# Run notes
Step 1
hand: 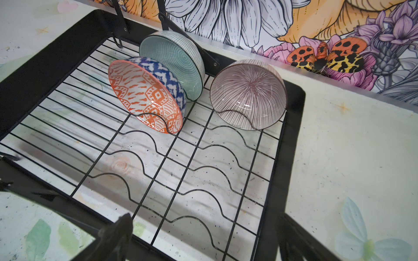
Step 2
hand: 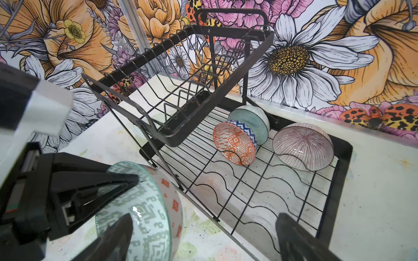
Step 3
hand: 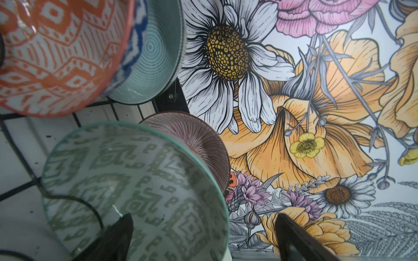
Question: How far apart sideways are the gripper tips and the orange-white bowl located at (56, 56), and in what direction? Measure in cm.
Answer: left 10.6 cm

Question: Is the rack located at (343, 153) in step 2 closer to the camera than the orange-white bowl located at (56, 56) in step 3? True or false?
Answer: false

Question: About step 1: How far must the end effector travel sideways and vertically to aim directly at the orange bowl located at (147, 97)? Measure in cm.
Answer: left 9.7 cm / up 3.3 cm

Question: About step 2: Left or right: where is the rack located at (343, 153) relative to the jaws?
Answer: right

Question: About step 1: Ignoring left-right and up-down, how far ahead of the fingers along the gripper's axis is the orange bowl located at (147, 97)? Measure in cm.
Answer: 19.7 cm

